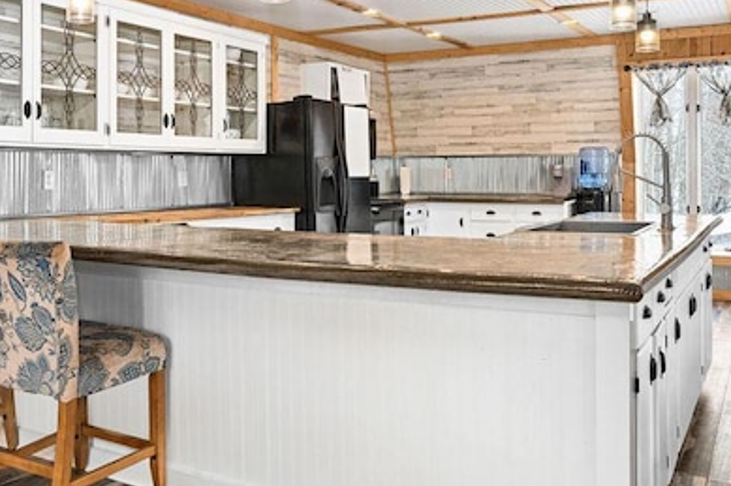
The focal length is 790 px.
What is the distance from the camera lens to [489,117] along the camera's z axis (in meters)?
7.80

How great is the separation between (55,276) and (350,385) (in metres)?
0.94

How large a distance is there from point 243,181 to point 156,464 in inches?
137

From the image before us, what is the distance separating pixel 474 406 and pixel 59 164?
127 inches

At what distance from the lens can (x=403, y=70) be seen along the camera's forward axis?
26.9 ft

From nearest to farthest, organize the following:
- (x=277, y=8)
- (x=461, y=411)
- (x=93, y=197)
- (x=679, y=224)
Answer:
(x=461, y=411), (x=679, y=224), (x=93, y=197), (x=277, y=8)

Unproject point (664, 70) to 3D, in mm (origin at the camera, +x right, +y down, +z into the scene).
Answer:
(2705, -1571, 7180)

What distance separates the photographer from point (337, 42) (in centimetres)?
723

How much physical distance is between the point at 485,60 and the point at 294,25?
2.19m

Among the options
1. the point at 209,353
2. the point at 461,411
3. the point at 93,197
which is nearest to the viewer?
the point at 461,411

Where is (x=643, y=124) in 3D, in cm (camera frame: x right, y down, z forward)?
(258, -111, 740)

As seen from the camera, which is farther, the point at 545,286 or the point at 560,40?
the point at 560,40

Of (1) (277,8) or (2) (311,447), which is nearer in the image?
(2) (311,447)

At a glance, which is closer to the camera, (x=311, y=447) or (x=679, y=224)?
(x=311, y=447)

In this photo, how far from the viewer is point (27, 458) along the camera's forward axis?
256 centimetres

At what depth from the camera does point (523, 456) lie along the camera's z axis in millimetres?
2212

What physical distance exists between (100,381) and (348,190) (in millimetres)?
3864

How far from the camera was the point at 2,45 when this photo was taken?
12.7 ft

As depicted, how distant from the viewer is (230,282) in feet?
8.57

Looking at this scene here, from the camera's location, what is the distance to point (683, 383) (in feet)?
10.3

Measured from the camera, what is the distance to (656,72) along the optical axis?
7.22 meters

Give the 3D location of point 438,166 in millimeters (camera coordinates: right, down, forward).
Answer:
(762, -808, 8254)

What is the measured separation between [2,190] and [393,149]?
4737mm
